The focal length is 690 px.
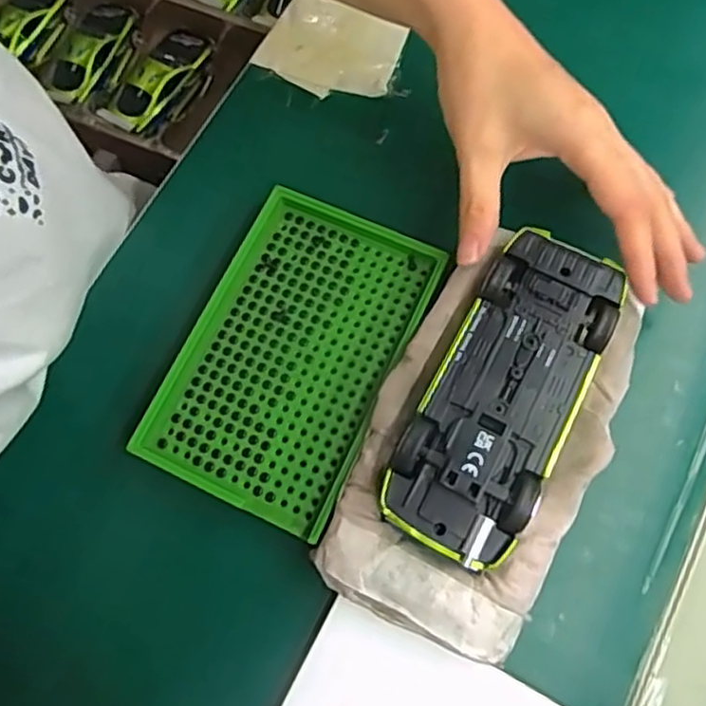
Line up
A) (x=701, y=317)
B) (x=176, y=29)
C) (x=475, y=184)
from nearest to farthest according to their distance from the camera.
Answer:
(x=475, y=184) → (x=701, y=317) → (x=176, y=29)

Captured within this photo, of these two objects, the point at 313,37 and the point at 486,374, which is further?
the point at 313,37

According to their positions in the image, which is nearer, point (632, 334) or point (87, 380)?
point (632, 334)

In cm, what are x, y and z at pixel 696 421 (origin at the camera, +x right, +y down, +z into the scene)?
(15.3, 3.0, 30.5)

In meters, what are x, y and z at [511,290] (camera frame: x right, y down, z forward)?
(0.064, -0.025, 0.276)

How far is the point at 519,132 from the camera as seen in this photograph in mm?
273

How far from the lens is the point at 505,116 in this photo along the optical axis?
271 millimetres

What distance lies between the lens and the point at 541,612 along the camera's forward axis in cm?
29.2

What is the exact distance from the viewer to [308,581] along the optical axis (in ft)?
0.968

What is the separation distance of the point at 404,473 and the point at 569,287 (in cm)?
9.8

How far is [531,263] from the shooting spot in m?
0.278

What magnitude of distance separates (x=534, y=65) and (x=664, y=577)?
0.714 feet

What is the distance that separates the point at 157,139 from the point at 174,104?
52mm

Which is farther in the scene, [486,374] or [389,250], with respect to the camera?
[389,250]

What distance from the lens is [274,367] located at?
31.5cm

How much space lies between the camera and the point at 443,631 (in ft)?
0.870

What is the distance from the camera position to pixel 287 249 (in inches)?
12.97

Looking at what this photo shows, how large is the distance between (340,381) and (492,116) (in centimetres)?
13.1

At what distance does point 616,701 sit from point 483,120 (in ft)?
0.774

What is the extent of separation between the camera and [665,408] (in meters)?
0.307

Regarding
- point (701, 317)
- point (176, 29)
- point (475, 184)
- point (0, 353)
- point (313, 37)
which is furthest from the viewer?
point (176, 29)

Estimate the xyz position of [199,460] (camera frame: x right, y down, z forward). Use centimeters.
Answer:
(-6.6, 4.6, 30.8)

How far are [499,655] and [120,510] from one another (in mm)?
172
